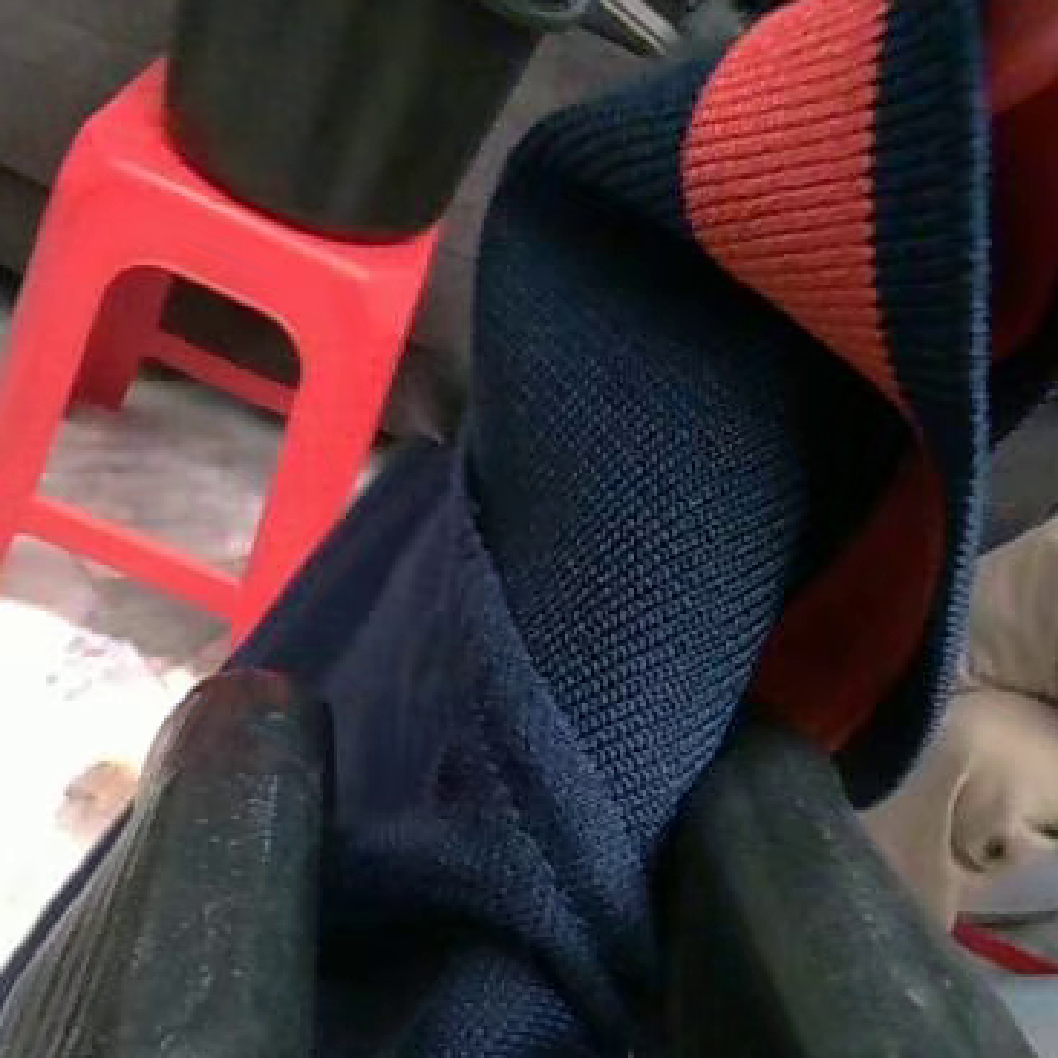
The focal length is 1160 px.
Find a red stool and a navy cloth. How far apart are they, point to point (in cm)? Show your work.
Red stool: at (134, 223), depth ≈ 83.7 cm
Navy cloth: at (531, 627), depth ≈ 7.8 cm
Difference across the image ≈ 36.3 cm
Depth difference = 83.7 − 7.8 = 75.9 cm
Total distance = √(difference across the image² + depth difference²) = √(36.3² + 75.9²) = 84.1 cm
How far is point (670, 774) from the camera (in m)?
0.07
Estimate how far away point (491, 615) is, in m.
0.08
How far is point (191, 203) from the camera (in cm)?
82.7
